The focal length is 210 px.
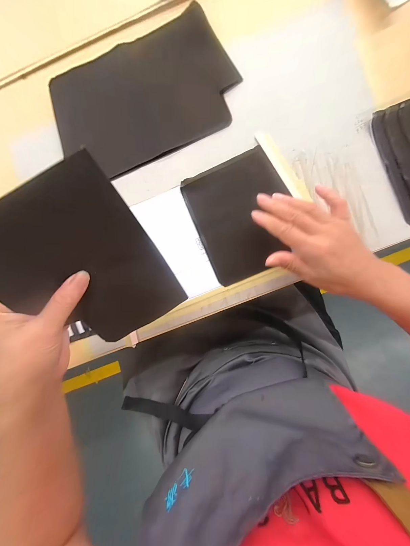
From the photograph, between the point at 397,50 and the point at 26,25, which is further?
the point at 26,25

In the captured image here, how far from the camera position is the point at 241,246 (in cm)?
31.7

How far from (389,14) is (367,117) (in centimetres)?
14.1

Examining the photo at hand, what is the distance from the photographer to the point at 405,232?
0.305 m

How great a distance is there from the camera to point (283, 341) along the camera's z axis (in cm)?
41.1

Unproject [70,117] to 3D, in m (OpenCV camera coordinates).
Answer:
(-0.202, -0.233, 0.318)

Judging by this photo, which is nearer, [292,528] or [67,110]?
[292,528]

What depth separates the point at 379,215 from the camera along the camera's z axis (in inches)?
12.13

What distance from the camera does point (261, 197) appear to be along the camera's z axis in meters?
0.272

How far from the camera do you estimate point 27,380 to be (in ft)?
0.592

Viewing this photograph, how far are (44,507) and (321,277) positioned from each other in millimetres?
384

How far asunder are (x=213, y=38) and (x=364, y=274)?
0.383 metres

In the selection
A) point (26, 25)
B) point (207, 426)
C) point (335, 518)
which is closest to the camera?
point (335, 518)

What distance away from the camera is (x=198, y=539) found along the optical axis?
159 millimetres

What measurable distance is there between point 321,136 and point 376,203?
126 mm

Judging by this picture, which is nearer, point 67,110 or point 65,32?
point 67,110

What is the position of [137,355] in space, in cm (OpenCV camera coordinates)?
(-13.5, 16.5, 42.2)

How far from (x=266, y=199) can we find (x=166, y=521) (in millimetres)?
345

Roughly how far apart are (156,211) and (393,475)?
0.355m

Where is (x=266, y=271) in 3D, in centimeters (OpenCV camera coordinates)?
(9.1, -0.2, 31.6)

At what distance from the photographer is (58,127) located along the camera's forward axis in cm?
32.4

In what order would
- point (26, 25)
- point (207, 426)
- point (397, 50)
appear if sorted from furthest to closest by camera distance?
point (26, 25)
point (397, 50)
point (207, 426)

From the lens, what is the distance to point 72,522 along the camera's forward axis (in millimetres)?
243
